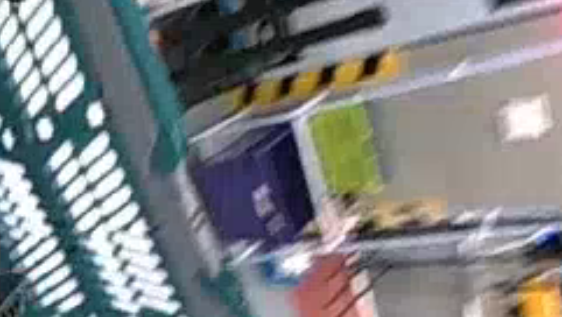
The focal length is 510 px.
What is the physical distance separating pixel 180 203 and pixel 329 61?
1.859m

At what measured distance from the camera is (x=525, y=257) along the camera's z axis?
2.874 meters

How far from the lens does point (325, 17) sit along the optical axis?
6.757 ft

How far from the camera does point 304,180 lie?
2030mm

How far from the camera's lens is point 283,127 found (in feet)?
6.476

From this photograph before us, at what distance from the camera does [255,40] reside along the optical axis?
6.850 feet

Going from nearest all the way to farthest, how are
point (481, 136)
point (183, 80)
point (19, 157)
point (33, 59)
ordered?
point (33, 59) → point (19, 157) → point (183, 80) → point (481, 136)

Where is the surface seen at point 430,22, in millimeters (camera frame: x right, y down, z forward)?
(547, -507, 1903)

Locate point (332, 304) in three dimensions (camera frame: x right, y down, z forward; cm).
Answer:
(28.9, 84.3, 300.9)

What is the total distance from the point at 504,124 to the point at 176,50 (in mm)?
1222

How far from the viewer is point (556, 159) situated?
6.251 ft

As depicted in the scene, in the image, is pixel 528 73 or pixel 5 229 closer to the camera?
pixel 5 229

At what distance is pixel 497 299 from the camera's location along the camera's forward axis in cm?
295.5

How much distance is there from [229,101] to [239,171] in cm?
62.3

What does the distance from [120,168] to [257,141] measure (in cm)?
155.2

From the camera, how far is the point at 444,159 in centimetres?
206.7

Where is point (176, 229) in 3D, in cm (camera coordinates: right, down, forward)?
(-7.2, 4.8, 34.3)

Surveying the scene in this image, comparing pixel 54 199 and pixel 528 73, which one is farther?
pixel 528 73

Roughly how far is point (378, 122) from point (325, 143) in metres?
0.346

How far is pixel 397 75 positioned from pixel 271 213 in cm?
74.8

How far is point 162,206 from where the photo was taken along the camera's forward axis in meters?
0.339

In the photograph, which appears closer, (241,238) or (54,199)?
(54,199)

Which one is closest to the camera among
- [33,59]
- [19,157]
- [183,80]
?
[33,59]
